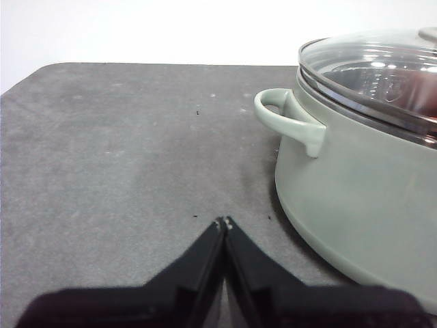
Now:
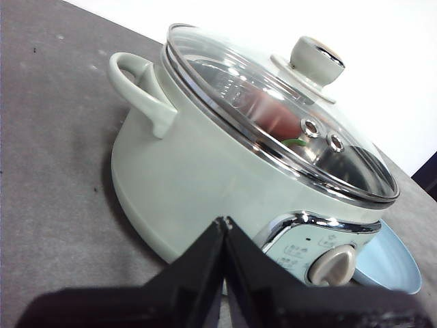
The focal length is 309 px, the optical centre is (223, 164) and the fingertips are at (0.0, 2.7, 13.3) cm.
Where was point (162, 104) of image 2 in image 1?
[309, 125]
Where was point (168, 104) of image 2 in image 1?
[315, 122]
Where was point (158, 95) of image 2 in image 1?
[303, 117]
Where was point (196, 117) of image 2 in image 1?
[348, 126]
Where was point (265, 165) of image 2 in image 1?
out of view
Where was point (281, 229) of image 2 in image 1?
out of view
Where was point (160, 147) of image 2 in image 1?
[318, 166]
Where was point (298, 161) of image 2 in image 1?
out of view
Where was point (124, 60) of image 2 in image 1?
[266, 96]
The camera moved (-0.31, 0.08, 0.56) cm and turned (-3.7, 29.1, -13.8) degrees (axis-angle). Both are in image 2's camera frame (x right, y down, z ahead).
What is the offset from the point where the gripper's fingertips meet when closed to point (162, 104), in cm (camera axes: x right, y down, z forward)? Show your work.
Same point in image 1: (309, 125)
Lens distortion: small
Corrected for the turn = (309, 125) rotated by (3.7, -29.1, 13.8) degrees = (159, 108)
Disparity in y = 108 - 104 = 4 px, too small to triangulate
Depth by eye ≈ 19.9 cm
Right of the camera = (x - centre x) · depth / focal length = (162 - 223) · 19.9 / 309 = -3.9 cm
Down from the camera = (y - centre y) · depth / focal length = (104 - 164) · 19.9 / 309 = -3.9 cm
Offset = (right, down, depth) - fingertips = (-3.9, -3.9, 19.9) - (0.0, 2.7, 13.3) = (-3.9, -6.6, 6.6) cm
Between the fingers? no
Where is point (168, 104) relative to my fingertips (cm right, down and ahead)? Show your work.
Same point in image 1: (315, 122)
Lens distortion: small
Corrected for the turn = (315, 122) rotated by (3.7, -29.1, 13.8) degrees = (166, 107)
Disparity in y = 107 - 104 = 3 px, too small to triangulate
Depth by eye ≈ 20.6 cm
Right of the camera = (x - centre x) · depth / focal length = (168 - 223) · 20.6 / 309 = -3.7 cm
Down from the camera = (y - centre y) · depth / focal length = (104 - 164) · 20.6 / 309 = -4.0 cm
Offset = (right, down, depth) - fingertips = (-3.7, -4.0, 20.6) - (0.0, 2.7, 13.3) = (-3.7, -6.7, 7.3) cm
Between the fingers? no
